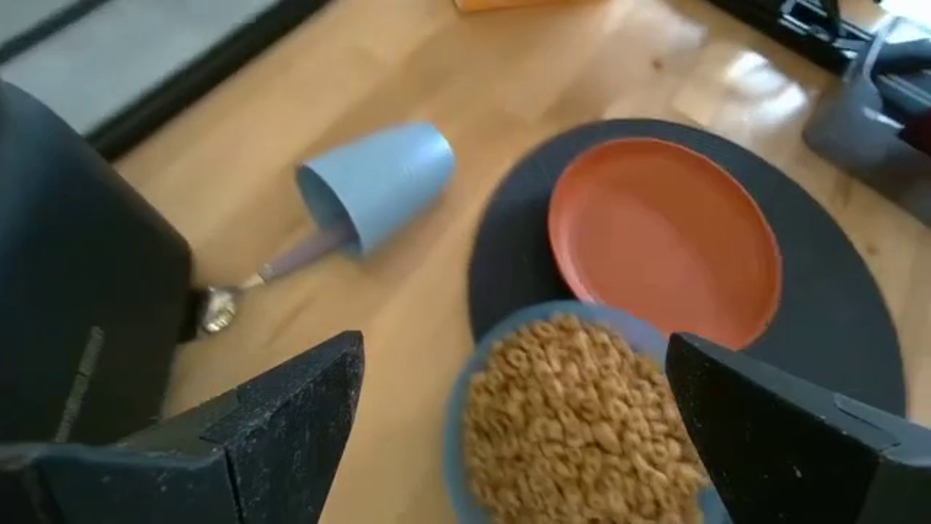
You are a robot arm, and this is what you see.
> Find the true width of the blue cup at (373, 181). (in cm)
Approx. 6.7 cm
> Give the depth of the blue cup at (373, 181) relative to the camera. (in cm)
Approx. 32.0 cm
> I'm curious how long the blue cup at (373, 181) is. (in cm)
Approx. 12.0 cm
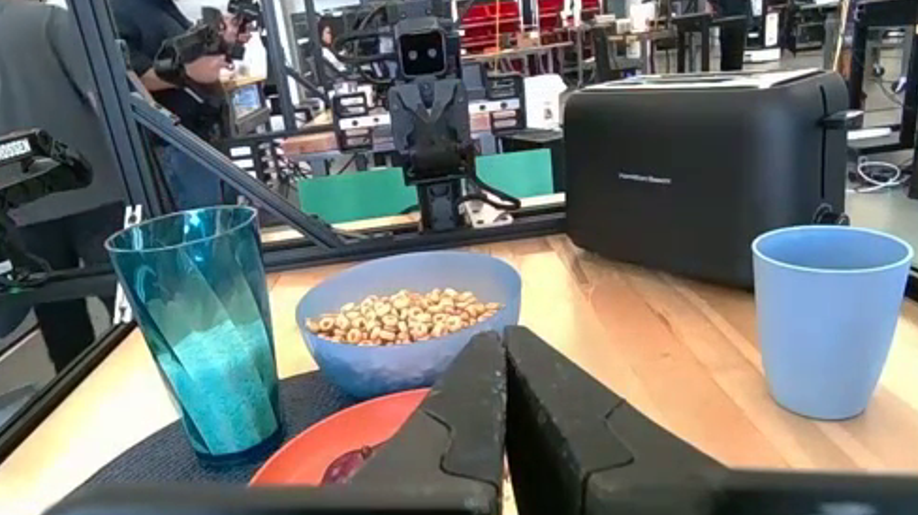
> Give the depth of the blue cup at (851, 299) relative to the camera. (in cm)
Approx. 32.6 cm
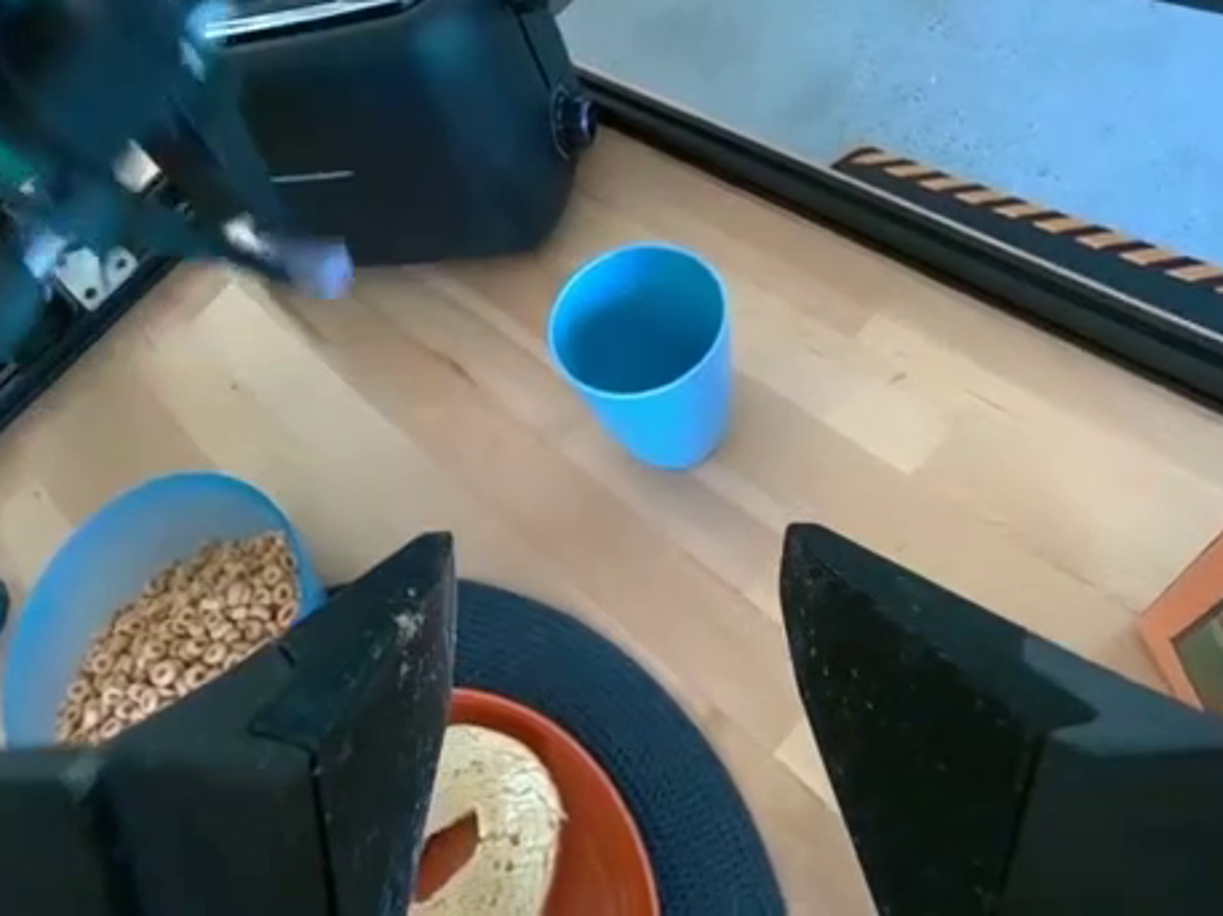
> Give the depth of the blue cup at (642, 356) relative to the camera. (in cm)
Approx. 43.5 cm
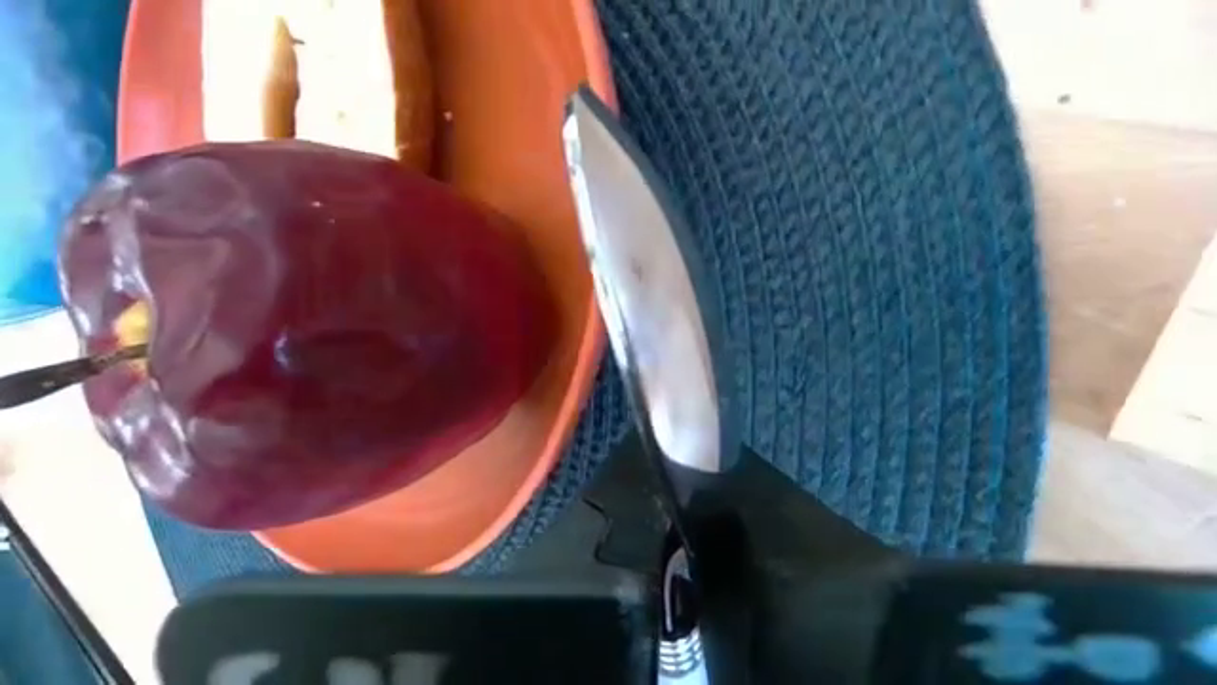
> Give the depth of the apple relative to the camera. (in cm)
Approx. 9.4 cm
